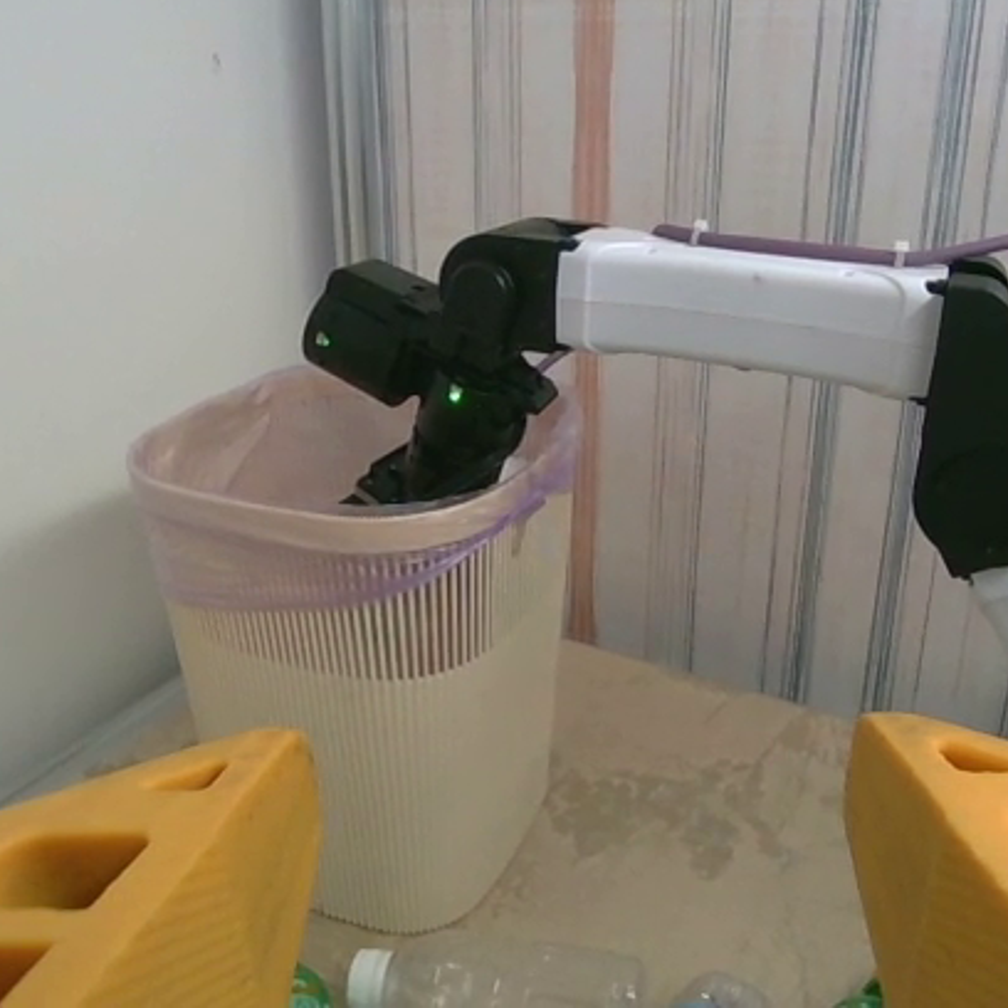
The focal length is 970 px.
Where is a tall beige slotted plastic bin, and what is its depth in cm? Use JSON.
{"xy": [391, 636], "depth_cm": 51.2}
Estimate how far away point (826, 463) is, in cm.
83.5
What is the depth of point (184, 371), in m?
0.896
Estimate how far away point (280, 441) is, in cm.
70.3
